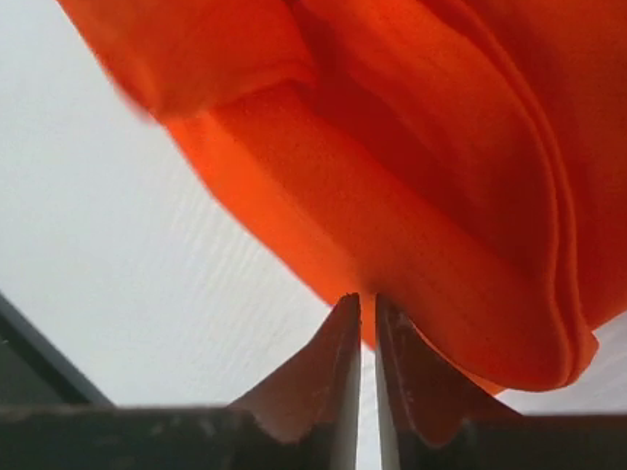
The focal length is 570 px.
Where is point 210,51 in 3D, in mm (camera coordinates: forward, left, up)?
(140, 24, 45)

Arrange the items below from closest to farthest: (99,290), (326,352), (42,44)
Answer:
(326,352) → (42,44) → (99,290)

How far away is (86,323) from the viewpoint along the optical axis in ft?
0.951

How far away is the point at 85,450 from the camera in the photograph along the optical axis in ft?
0.108

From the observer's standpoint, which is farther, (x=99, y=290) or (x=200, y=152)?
(x=99, y=290)

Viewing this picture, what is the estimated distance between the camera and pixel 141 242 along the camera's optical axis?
9.36 inches

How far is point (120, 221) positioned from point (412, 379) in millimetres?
180

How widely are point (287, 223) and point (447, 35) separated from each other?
0.210 feet

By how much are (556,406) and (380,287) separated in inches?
2.82

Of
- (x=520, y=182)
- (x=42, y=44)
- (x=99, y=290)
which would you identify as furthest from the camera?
(x=99, y=290)

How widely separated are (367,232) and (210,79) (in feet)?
0.175

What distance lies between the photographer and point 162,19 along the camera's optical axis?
0.141m

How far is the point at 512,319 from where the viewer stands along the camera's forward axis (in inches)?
5.20

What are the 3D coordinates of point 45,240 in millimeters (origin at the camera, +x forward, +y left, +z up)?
(277, 124, -3)

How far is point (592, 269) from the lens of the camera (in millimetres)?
128

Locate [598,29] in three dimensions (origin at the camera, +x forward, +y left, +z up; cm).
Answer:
(11.0, -5.8, 4.2)

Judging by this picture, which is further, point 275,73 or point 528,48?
point 275,73

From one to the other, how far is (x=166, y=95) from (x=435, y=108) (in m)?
0.066

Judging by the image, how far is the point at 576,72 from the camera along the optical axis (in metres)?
0.115

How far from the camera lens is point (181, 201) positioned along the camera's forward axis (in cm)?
21.4

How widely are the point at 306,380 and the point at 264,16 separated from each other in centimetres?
9.2

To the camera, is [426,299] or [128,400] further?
[128,400]

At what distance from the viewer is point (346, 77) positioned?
5.63 inches
